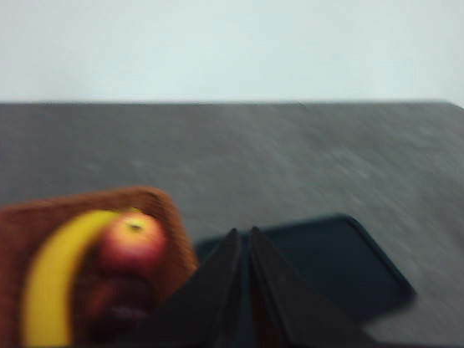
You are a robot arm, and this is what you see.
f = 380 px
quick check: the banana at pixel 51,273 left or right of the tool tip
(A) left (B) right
(A)
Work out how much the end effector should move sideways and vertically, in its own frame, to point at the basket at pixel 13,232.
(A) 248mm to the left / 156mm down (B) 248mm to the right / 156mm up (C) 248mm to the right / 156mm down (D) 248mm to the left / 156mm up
(A)
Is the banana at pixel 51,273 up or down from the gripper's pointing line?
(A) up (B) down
(B)
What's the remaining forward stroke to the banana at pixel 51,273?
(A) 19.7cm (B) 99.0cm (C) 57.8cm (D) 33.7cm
(A)
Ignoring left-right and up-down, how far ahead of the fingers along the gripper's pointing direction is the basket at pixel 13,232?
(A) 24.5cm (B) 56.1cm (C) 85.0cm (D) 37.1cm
(A)
